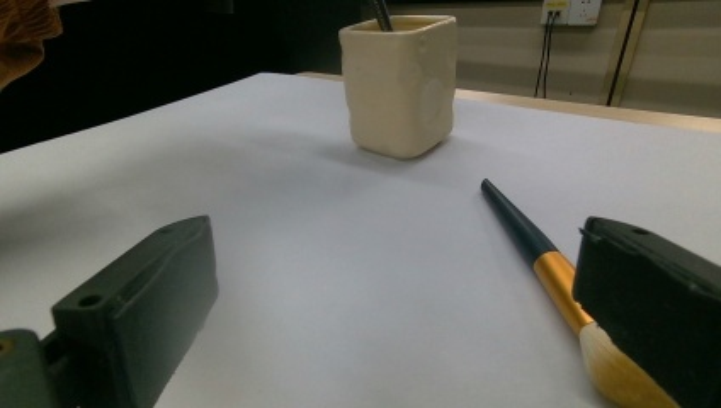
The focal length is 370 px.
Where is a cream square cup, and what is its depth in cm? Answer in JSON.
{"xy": [398, 62], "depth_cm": 28.2}
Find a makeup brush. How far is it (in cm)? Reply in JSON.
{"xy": [621, 381], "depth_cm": 13.8}
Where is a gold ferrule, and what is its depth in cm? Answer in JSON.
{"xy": [555, 269], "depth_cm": 18.6}
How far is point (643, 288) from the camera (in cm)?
6.9
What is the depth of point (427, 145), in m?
0.333
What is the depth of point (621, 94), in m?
1.258
